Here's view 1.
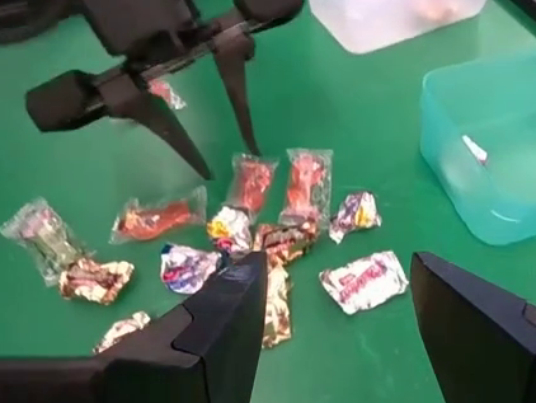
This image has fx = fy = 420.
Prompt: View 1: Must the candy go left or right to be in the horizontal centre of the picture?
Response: left

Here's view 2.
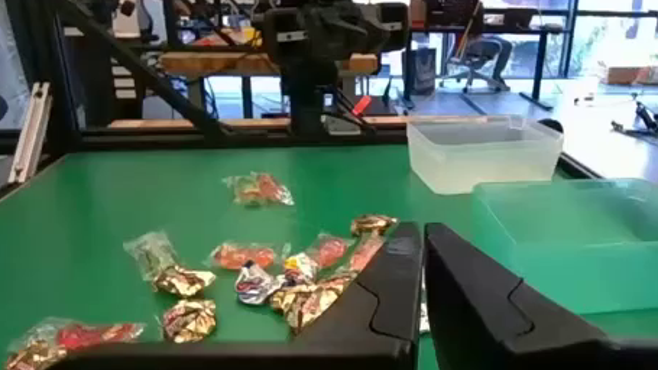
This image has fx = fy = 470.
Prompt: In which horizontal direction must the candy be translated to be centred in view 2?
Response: right

